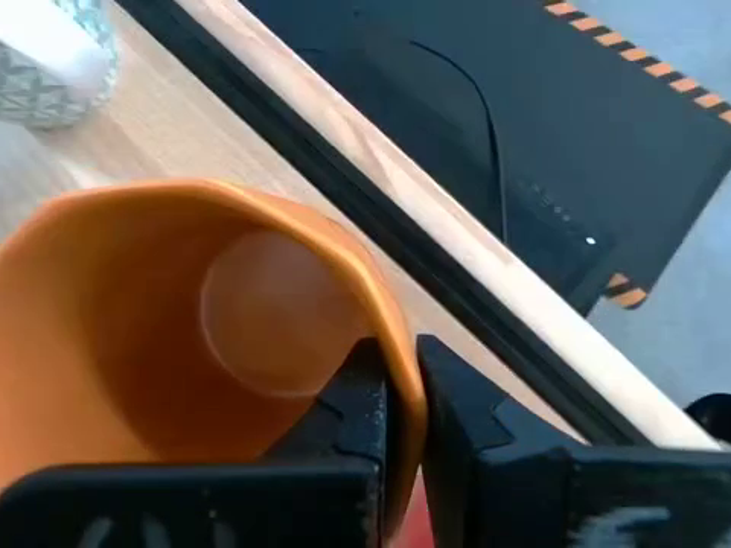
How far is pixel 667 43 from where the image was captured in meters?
1.095

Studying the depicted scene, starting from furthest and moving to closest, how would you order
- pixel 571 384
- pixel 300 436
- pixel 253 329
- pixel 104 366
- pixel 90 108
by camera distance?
pixel 571 384 → pixel 90 108 → pixel 253 329 → pixel 104 366 → pixel 300 436

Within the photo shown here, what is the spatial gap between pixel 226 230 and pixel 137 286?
29mm

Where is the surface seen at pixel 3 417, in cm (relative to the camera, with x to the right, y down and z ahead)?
(-7.5, 3.0, 9.8)

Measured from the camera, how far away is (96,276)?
117 millimetres

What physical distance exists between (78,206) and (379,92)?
59.1cm

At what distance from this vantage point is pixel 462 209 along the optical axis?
26.3 centimetres

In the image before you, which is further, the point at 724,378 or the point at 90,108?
the point at 724,378

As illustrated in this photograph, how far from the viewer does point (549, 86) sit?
1060 mm

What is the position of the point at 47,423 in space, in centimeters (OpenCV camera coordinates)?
(-7.1, 3.4, 10.8)

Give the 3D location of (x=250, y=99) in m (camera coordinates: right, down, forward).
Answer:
(-0.055, -0.083, 0.232)

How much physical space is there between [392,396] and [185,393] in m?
0.085

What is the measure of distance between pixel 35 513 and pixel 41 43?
0.531 feet

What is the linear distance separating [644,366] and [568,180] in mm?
432

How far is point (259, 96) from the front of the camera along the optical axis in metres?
0.237

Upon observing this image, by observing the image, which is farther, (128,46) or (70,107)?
(128,46)

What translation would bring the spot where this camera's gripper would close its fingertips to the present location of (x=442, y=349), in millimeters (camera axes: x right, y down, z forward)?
(8, -4, -10)

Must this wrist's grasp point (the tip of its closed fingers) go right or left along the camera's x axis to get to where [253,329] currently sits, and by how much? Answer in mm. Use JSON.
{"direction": "left", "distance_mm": 42}

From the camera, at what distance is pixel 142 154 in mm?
219

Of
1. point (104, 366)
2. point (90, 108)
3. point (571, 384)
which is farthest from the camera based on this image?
point (571, 384)

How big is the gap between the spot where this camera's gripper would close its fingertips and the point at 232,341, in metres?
0.067

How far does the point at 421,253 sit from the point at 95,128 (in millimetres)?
159

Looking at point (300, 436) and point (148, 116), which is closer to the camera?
point (300, 436)

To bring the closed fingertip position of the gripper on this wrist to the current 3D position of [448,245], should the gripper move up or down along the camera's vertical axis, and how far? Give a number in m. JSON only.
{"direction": "up", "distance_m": 0.032}

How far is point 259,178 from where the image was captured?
219 millimetres

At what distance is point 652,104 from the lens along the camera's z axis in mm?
1069

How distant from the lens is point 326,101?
26.0 cm
